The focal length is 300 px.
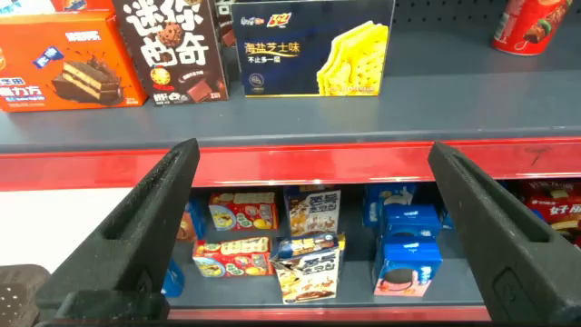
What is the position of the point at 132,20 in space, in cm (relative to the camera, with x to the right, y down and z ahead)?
(-15.6, -14.3, 29.2)

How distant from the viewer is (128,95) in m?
0.350

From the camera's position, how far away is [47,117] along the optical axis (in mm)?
352

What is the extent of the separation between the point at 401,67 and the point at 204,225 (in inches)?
18.73

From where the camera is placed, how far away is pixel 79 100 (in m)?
0.354

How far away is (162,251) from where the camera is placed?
0.308ft

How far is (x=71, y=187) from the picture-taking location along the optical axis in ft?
1.031

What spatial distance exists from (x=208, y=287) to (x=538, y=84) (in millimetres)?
648

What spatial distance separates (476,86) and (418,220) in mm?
276

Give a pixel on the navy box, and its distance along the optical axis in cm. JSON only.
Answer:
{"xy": [314, 47], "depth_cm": 31.8}

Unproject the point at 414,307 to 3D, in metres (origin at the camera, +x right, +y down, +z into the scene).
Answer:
(0.237, 0.272, 0.568)

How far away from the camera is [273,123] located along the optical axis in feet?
1.053

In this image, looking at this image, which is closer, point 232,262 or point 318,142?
point 318,142

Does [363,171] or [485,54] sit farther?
[485,54]

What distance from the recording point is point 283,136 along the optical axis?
0.304 m

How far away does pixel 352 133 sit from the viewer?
0.305 meters

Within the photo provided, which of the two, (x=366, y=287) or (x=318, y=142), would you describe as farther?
(x=366, y=287)

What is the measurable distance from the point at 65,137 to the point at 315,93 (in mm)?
280
